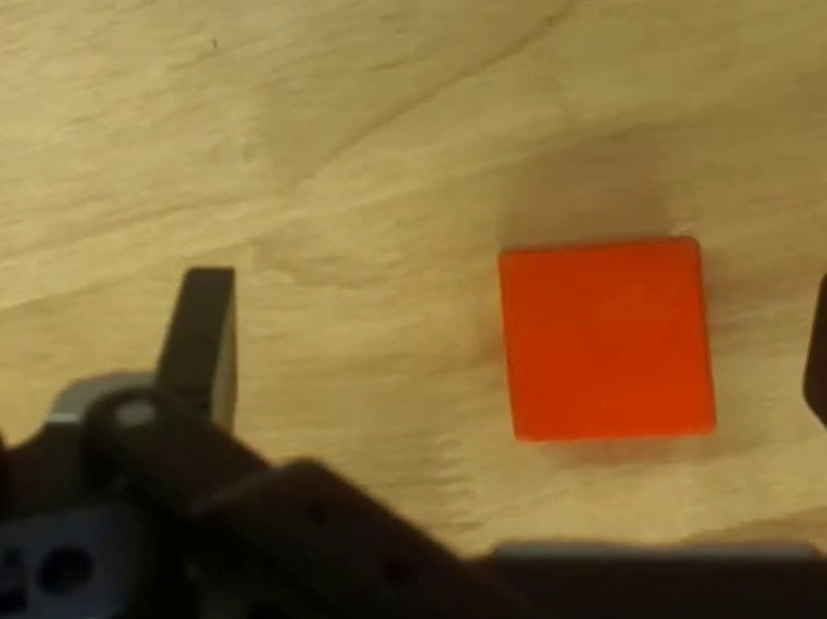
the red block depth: 177 millimeters.
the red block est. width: 33 millimeters.
